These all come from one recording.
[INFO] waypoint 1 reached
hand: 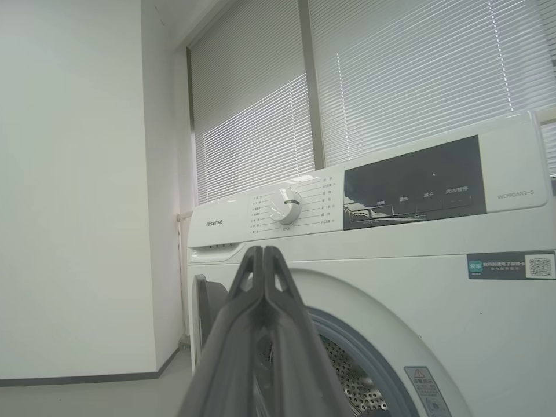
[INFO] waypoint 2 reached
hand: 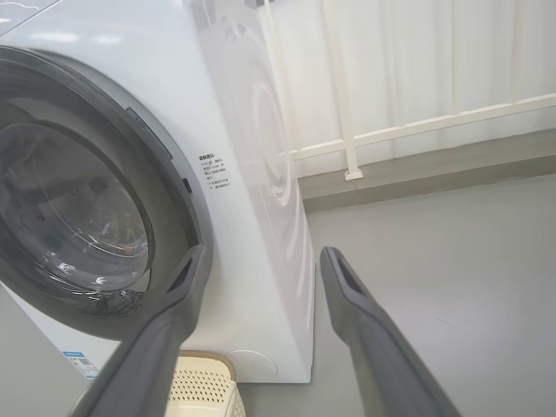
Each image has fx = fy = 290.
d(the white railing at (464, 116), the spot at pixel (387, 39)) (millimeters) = 423
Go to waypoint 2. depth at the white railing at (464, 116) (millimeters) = 1183
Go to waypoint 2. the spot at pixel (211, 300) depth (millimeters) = 470
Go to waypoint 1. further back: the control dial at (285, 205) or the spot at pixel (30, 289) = spot at pixel (30, 289)
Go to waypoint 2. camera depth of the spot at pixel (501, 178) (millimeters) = 1106
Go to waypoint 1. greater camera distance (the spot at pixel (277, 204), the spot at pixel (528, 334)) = spot at pixel (277, 204)
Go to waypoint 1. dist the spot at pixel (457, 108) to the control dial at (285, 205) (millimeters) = 1287
